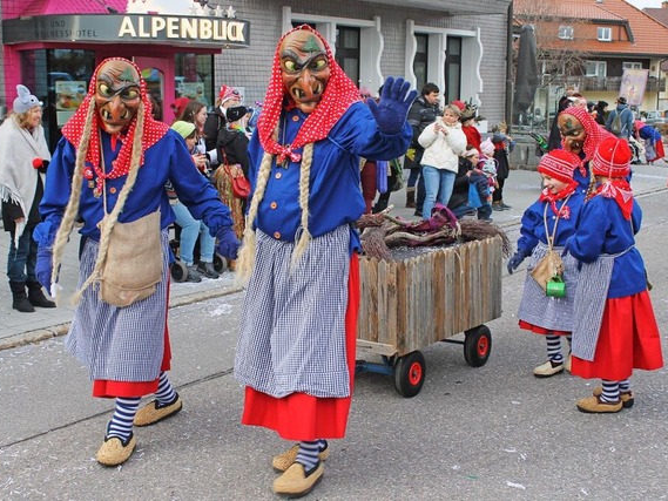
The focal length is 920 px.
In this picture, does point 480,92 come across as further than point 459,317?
Yes

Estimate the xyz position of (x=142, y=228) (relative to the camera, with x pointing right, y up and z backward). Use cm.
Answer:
(-94, 11, -449)

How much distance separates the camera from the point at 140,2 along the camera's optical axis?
1146 centimetres

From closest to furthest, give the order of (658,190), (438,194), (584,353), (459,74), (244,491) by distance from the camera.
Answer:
(244,491)
(584,353)
(438,194)
(658,190)
(459,74)

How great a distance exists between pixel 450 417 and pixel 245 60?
407 inches

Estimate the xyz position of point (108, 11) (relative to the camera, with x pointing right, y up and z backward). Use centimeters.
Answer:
(-275, 292, -1119)

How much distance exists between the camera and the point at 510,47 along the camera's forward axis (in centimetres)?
2102

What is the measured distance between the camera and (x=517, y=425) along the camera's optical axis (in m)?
4.97

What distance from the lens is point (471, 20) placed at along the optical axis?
19.9 meters

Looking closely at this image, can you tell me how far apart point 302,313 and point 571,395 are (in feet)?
7.07

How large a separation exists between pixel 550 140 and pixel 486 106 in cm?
611

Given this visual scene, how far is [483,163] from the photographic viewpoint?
12064mm

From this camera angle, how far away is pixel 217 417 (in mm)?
5079

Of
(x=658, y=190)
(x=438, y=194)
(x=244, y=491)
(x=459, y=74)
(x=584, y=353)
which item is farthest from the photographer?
(x=459, y=74)

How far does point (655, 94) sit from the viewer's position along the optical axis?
224ft

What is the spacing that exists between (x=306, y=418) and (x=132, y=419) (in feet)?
3.26

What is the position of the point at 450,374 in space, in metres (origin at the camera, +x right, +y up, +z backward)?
(0.74, -0.79, -5.86)

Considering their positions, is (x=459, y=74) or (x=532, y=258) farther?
(x=459, y=74)

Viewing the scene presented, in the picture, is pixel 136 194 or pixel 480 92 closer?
pixel 136 194

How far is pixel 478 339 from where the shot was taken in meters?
5.97

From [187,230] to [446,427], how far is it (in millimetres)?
4172

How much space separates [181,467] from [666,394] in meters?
2.94

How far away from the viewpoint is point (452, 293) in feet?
18.4
